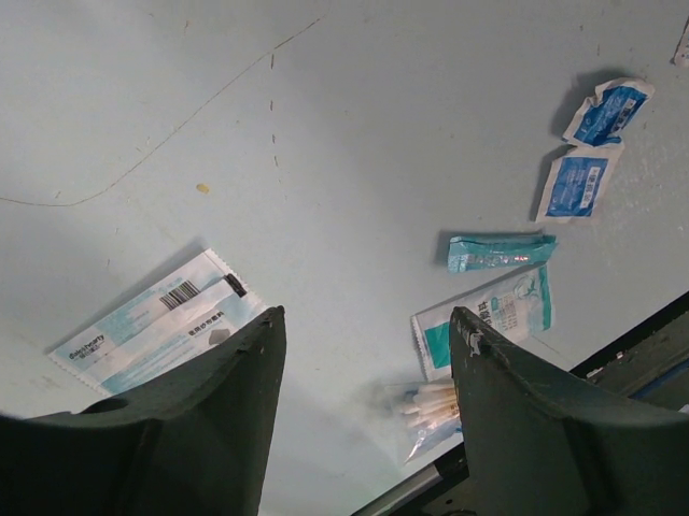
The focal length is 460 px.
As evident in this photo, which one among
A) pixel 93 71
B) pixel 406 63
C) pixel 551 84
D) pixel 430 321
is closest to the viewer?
pixel 93 71

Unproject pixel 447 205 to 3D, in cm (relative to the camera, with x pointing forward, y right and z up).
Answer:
(26.5, 6.0, 3.0)

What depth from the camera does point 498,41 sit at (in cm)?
23.0

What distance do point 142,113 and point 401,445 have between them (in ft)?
0.92

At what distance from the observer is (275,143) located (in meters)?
0.23

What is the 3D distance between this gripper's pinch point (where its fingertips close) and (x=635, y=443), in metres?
0.11

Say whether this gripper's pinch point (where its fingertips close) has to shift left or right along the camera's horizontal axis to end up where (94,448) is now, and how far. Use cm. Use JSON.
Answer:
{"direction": "left", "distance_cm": 3.2}

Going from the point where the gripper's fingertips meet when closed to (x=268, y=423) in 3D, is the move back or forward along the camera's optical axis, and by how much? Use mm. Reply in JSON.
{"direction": "back", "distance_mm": 25}

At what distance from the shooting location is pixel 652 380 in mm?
385

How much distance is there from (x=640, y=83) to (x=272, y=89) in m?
0.20

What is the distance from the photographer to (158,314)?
0.25m

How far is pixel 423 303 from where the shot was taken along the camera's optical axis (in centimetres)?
29.3

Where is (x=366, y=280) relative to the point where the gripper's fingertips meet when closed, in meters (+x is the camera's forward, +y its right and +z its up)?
(0.126, 0.007, 0.006)

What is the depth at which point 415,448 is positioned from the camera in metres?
0.34

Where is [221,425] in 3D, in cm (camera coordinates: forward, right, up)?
(8.6, -2.2, -3.1)

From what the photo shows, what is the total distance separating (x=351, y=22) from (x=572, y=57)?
0.406 ft

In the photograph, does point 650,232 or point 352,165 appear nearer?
point 352,165

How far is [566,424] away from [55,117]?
224mm

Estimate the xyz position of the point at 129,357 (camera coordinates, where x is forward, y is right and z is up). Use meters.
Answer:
(0.260, -0.118, -0.055)

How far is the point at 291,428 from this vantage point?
0.31m

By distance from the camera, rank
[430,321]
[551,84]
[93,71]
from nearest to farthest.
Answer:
[93,71], [551,84], [430,321]

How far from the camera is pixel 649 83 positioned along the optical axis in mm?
260

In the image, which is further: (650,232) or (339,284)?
(650,232)

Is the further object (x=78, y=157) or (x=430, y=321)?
(x=430, y=321)

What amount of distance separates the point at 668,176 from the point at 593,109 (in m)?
0.09

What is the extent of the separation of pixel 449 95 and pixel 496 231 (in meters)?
0.09

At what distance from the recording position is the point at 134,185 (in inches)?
8.75
